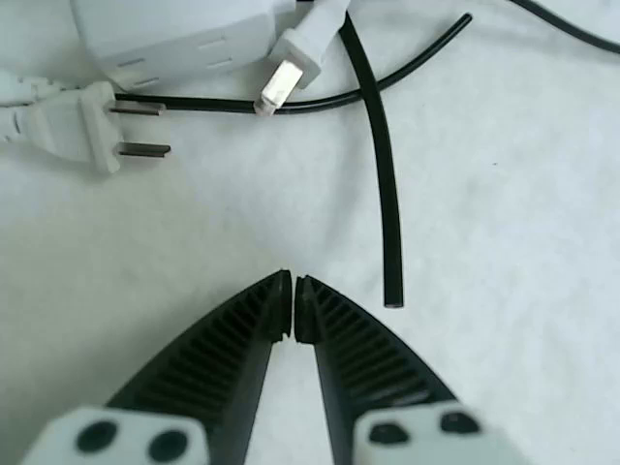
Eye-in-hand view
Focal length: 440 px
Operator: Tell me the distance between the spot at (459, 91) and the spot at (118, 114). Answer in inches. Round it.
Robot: Approximately 4 inches.
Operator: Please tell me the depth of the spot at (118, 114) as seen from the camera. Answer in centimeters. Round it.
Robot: Approximately 13 centimeters.
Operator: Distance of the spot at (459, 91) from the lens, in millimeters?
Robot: Approximately 145 millimeters.
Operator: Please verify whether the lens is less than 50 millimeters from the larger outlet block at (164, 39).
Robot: No.
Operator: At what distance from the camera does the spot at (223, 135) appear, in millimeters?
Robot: Approximately 134 millimeters.
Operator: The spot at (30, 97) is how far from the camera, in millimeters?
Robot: Approximately 117 millimeters.
